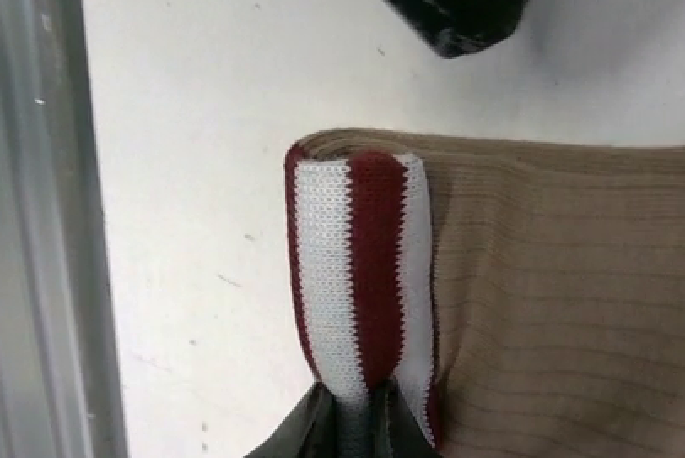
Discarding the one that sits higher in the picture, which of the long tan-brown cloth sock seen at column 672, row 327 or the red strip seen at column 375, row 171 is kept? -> The long tan-brown cloth sock.
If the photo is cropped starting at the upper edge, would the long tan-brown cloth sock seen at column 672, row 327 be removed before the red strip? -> No.
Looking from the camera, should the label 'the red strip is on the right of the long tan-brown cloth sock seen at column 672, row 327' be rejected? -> Yes.
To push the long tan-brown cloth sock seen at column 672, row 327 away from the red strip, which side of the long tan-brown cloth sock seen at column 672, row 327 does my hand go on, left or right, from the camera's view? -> Left.
